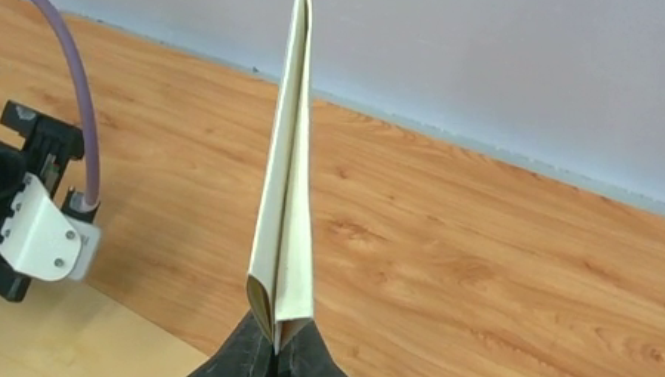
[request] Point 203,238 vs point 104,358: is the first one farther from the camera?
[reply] yes
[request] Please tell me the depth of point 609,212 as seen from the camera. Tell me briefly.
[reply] About 60.8 centimetres from the camera.
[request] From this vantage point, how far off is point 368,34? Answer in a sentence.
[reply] That's 65.3 centimetres.
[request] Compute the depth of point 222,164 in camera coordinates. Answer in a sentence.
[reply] The camera is 63.8 centimetres from point 222,164.
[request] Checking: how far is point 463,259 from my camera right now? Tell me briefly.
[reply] About 56.8 centimetres from the camera.
